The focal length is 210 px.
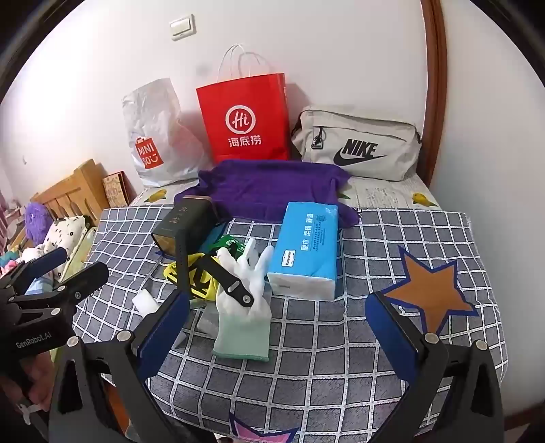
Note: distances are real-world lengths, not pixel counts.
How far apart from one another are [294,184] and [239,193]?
0.136 meters

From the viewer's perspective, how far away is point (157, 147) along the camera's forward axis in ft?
1.589

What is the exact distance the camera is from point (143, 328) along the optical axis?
66mm

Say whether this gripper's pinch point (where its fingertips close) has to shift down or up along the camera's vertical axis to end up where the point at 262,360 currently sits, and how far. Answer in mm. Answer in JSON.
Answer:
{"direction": "down", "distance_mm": 124}

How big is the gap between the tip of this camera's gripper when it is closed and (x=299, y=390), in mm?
158

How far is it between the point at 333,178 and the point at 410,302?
31.8 centimetres

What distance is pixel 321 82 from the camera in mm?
514

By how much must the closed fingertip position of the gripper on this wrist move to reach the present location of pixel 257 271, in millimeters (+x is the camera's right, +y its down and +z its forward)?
(-28, 19, 161)

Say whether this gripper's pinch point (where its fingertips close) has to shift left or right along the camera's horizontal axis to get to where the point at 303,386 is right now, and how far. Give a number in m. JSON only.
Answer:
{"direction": "right", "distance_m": 0.030}

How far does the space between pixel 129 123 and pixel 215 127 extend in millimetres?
261

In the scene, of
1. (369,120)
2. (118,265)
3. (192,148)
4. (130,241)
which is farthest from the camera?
(192,148)

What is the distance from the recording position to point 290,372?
0.212 metres

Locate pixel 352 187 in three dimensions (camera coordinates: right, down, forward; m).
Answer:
(0.187, -0.109, 0.491)

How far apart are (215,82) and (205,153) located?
0.821ft

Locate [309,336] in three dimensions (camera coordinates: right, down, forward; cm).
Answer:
(4.3, 13.6, 24.8)

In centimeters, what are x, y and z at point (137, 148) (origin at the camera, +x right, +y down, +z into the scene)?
(-41.8, -25.1, 49.2)

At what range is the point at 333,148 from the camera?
0.499m

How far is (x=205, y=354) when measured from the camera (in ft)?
0.779

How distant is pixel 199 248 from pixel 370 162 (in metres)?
0.461

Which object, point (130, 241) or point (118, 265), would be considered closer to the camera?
point (118, 265)

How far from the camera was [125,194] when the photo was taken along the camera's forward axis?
0.815 metres

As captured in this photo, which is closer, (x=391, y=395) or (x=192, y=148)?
(x=391, y=395)

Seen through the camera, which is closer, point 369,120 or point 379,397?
point 379,397

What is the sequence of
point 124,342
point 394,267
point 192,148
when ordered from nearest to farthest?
point 124,342
point 394,267
point 192,148

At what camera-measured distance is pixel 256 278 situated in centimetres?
28.3

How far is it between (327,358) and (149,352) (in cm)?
21.6

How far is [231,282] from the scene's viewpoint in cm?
25.9
